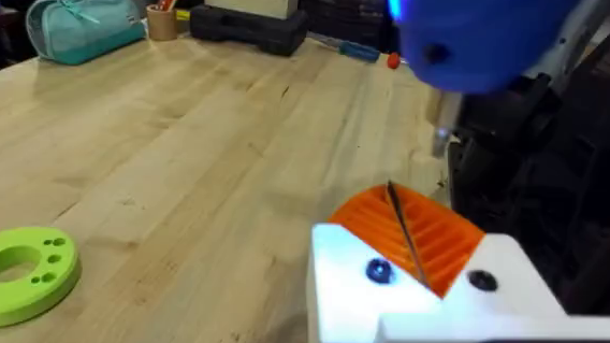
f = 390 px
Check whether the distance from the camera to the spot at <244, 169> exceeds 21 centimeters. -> yes
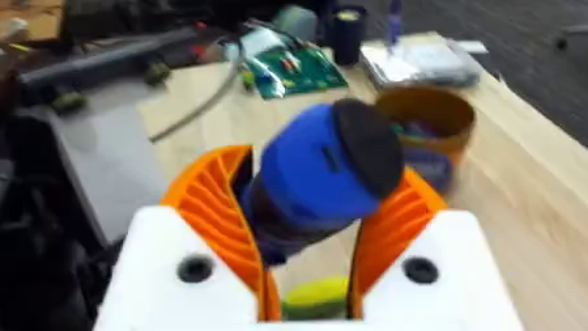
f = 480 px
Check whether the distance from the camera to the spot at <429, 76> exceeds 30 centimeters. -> yes
